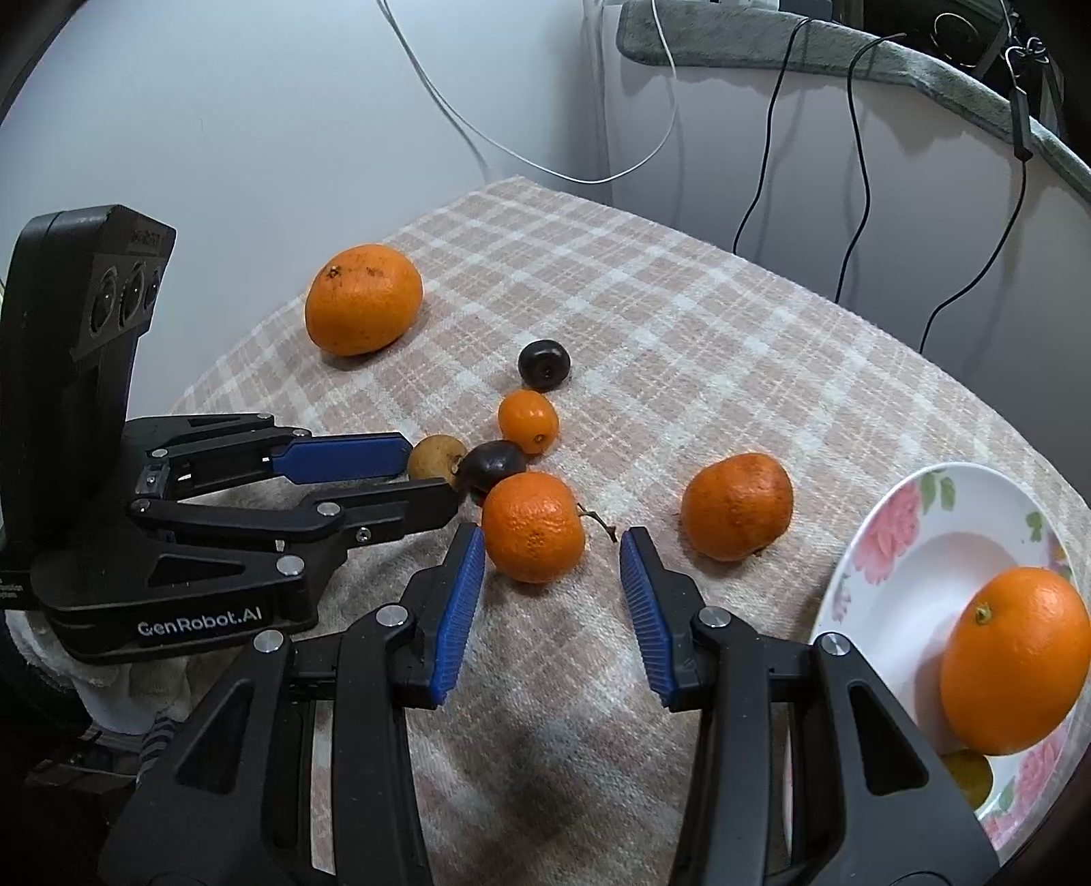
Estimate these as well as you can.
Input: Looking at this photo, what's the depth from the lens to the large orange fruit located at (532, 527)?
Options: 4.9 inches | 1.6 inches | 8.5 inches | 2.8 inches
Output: 4.9 inches
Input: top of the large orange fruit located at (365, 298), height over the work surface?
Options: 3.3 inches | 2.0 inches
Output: 2.0 inches
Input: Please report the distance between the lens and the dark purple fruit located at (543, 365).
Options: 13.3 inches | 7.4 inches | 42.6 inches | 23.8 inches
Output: 7.4 inches
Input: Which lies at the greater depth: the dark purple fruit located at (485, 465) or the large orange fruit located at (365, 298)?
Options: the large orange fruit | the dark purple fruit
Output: the large orange fruit
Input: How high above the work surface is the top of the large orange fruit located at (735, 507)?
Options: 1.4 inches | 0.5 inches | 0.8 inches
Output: 1.4 inches
